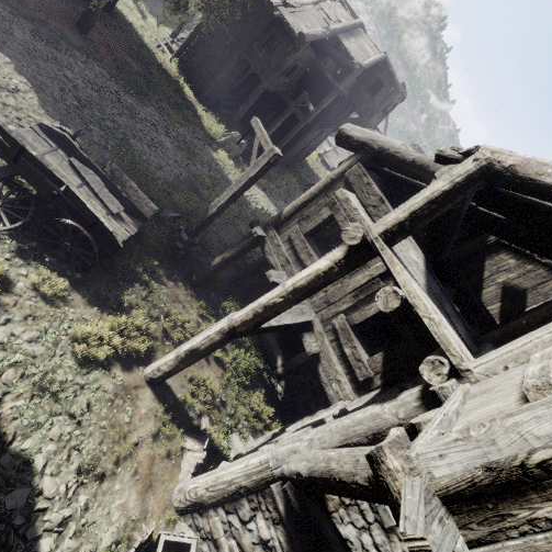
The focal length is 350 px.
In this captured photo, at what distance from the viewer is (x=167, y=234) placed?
9.97m

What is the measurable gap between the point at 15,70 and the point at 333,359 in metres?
11.5

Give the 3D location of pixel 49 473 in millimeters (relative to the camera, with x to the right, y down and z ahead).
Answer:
(-3167, 2746, 5214)

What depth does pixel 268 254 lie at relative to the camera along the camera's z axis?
29.1 feet

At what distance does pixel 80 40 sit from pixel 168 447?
15.5m

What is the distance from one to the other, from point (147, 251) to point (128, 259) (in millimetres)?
911

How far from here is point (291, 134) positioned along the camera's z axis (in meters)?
22.0

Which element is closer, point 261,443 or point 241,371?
point 261,443

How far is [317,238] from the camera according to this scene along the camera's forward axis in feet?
35.1

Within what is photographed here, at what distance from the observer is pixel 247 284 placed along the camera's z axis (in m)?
12.0

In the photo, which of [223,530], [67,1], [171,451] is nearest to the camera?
[223,530]

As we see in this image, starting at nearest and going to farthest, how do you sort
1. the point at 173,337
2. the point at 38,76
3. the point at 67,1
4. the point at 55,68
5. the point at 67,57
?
the point at 173,337, the point at 38,76, the point at 55,68, the point at 67,57, the point at 67,1

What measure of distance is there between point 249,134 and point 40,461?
23322mm

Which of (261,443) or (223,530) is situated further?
(261,443)

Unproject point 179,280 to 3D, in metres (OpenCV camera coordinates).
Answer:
(-2.70, 0.09, 9.96)

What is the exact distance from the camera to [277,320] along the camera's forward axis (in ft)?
22.8

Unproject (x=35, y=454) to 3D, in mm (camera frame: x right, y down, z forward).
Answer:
(-3357, 2477, 5184)

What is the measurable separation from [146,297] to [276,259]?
129 inches

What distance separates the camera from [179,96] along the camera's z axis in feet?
59.1

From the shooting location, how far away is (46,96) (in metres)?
9.98

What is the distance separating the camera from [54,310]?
21.5ft

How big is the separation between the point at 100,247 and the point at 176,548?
219 inches

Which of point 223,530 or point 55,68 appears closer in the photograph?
point 223,530
